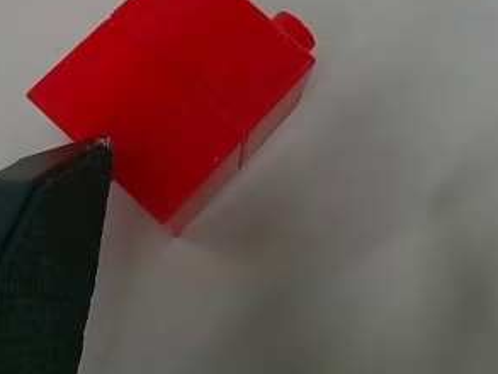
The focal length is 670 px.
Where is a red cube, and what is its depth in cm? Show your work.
Position in the image: (191, 75)
Endpoints: (114, 151), (252, 6)
Size in the image = √((252 - 114)² + (151 - 6)²) = 200 px
True size ≈ 3.2 cm
Depth = focal length · true size / size in the image = 670 · 3.2 / 200 = 10.7 cm
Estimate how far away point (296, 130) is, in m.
0.143
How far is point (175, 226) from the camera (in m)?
0.116
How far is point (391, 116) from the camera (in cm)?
15.3
